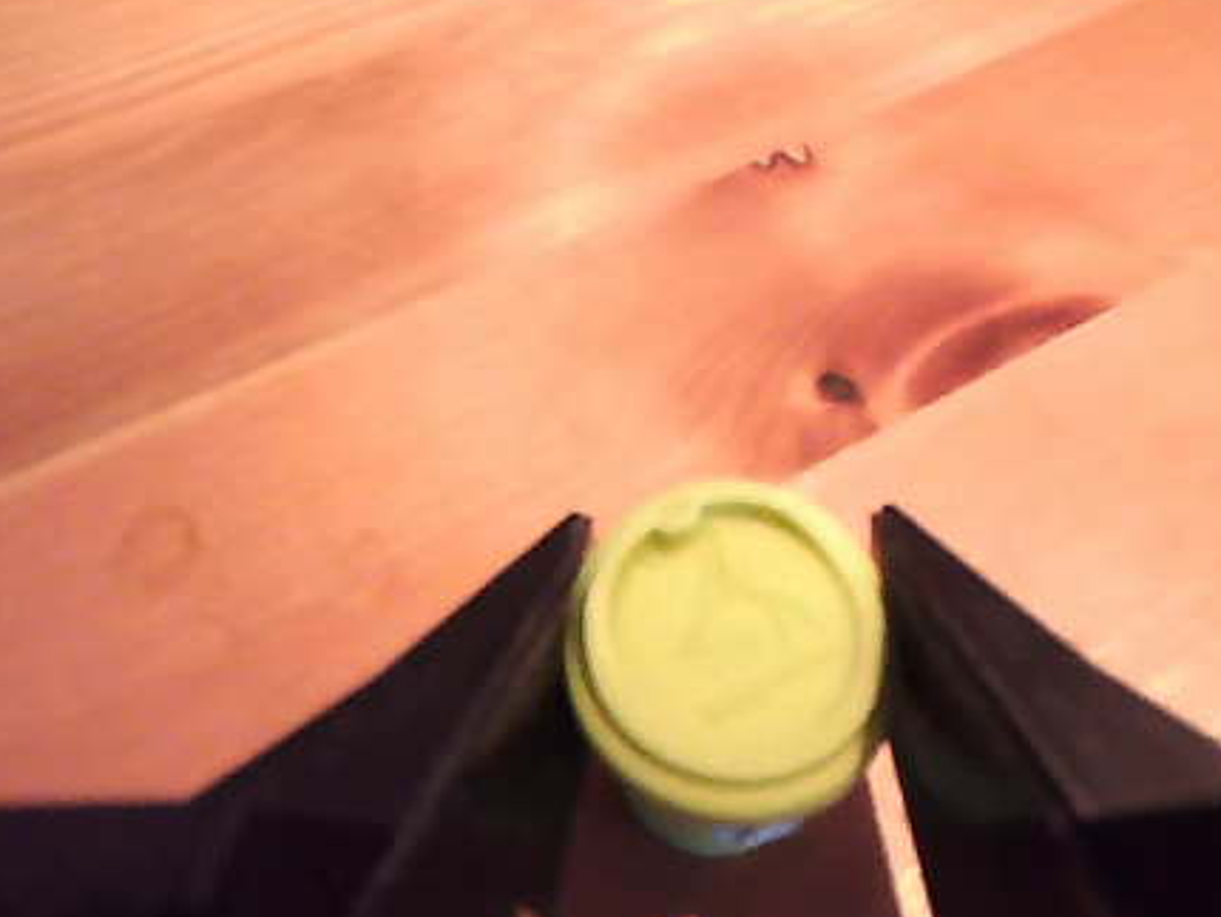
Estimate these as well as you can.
The estimated width of the green coffee capsule is 0.029 m.
